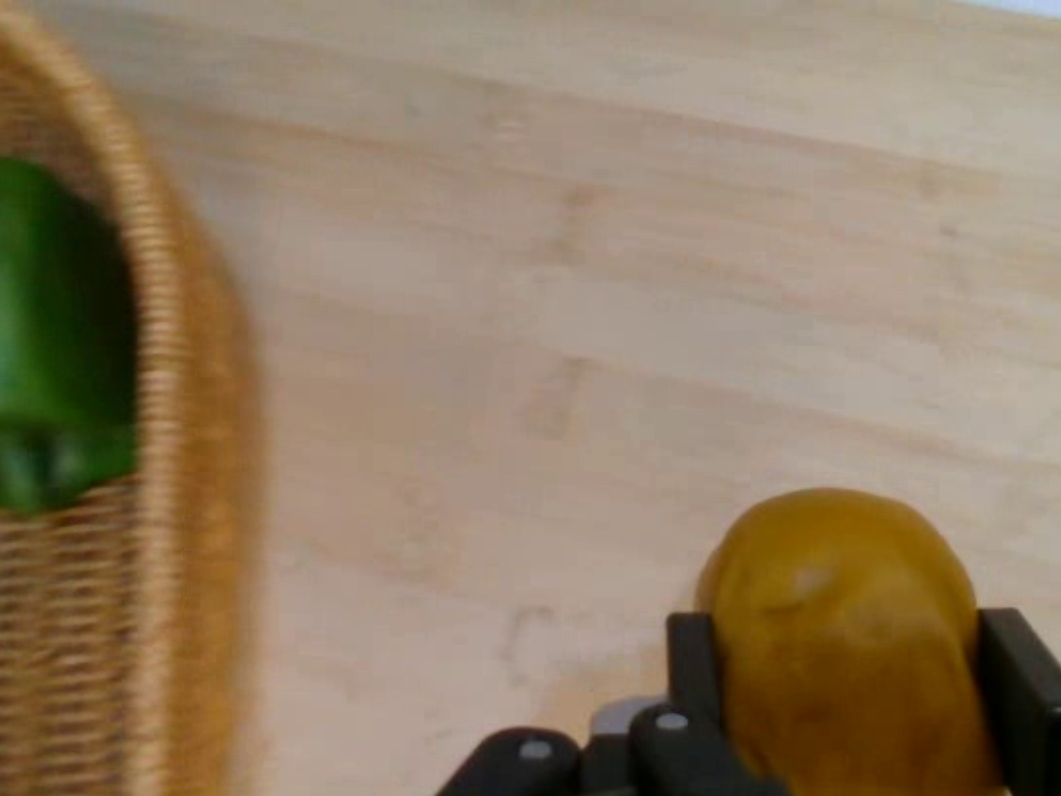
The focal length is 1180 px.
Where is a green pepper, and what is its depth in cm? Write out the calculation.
Pixel: (55, 335)
Edges: (66, 187), (66, 506)
Size in the image = 506 - 187 = 319 px
Physical size ≈ 8.4 cm
Depth = focal length · physical size / size in the image = 1180 · 8.4 / 319 = 31.1 cm
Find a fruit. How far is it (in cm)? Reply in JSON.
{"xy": [843, 661], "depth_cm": 16.4}
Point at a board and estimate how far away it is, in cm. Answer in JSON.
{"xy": [686, 295], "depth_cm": 32.9}
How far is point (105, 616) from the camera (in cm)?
33.2
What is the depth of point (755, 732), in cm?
16.3
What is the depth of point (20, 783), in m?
0.328
